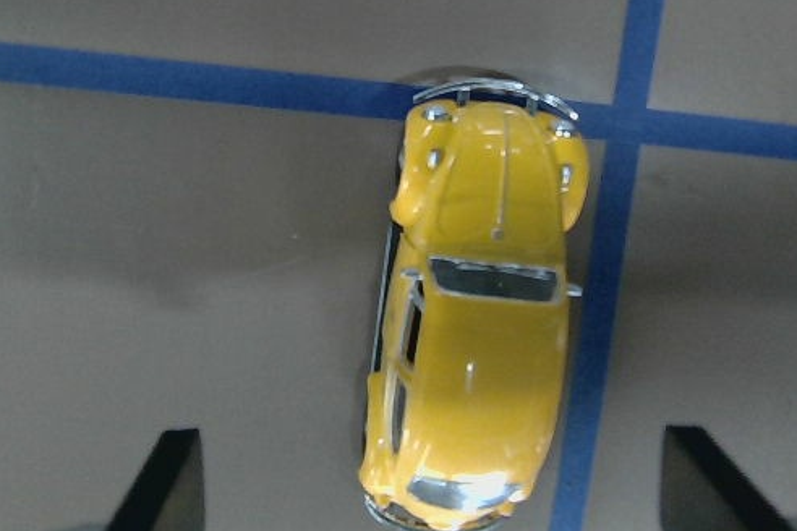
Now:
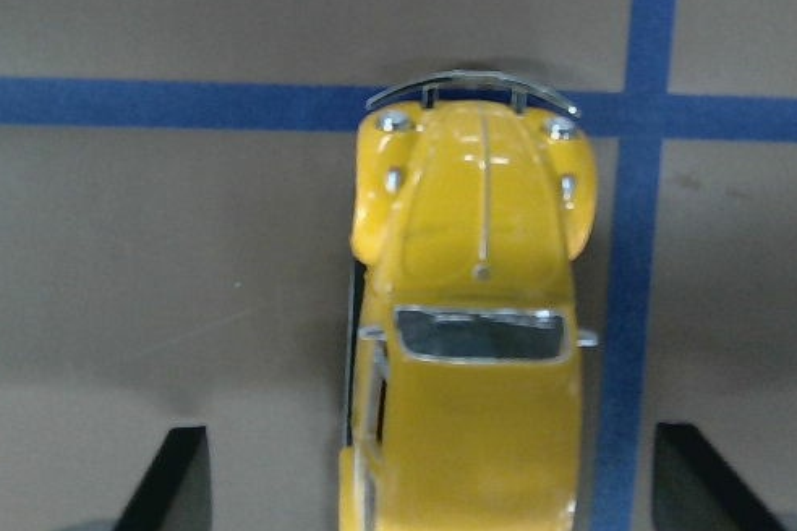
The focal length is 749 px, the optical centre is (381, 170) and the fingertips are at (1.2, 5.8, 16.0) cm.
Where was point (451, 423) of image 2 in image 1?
[469, 344]
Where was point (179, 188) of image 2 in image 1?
[254, 155]
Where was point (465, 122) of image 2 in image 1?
[491, 118]
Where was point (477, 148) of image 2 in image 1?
[499, 139]
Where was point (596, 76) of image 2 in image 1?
[592, 91]
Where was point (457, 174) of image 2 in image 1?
[483, 158]
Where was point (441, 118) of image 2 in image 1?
[472, 114]
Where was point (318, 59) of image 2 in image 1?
[375, 60]
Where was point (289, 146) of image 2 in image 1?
[345, 128]
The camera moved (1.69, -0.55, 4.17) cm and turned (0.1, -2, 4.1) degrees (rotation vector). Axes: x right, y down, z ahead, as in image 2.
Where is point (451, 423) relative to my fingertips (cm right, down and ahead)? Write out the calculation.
Same point in image 1: (469, 344)
Lens distortion: small
Without the rotation = (469, 344) rotated by (-0.1, 2, -4.1) degrees = (508, 339)
Parallax in y = 339 - 423 = -84 px
Pixels from centre = 339 - 170 = 169 px
Depth = (focal length * move down - pixels from centre * move ahead) / parallax = (749 * (-0.55) - 169 * 4.17) / (-84) = (-411.95 - 704.73) / (-84) = -1116.68 / (-84) = 13.3 cm
Right of the camera = (x - centre x) * depth / focal length = (451 - 381) * 13.3 / 749 = 1.2 cm
Down from the camera = (y - centre y) * depth / focal length = (423 - 170) * 13.3 / 749 = 4.5 cm
Offset = (right, down, depth) - fingertips = (1.2, 4.5, 13.3) - (1.2, 5.8, 16.0) = (0.0, -1.3, -2.7) cm
Is that point where the fingertips would close? maybe
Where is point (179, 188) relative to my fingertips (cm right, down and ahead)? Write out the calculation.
Same point in image 1: (254, 155)
Lens distortion: small
Without the rotation = (254, 155) rotated by (-0.1, 2, -4.1) degrees = (280, 165)
Parallax in x = 280 - 179 = 101 px
Pixels from centre = 280 - 381 = -101 px
Depth = (focal length * move right - pixels from centre * move ahead) / parallax = (749 * 1.69 - (-101) * 4.17) / 101 = (1265.81 - (-421.17)) / 101 = 1686.98 / 101 = 16.7 cm
Right of the camera = (x - centre x) * depth / focal length = (179 - 381) * 16.7 / 749 = -4.5 cm
Down from the camera = (y - centre y) * depth / focal length = (188 - 170) * 16.7 / 749 = 0.4 cm
Offset = (right, down, depth) - fingertips = (-4.5, 0.4, 16.7) - (1.2, 5.8, 16.0) = (-5.7, -5.4, 0.7) cm
Is that point where the fingertips would close? no
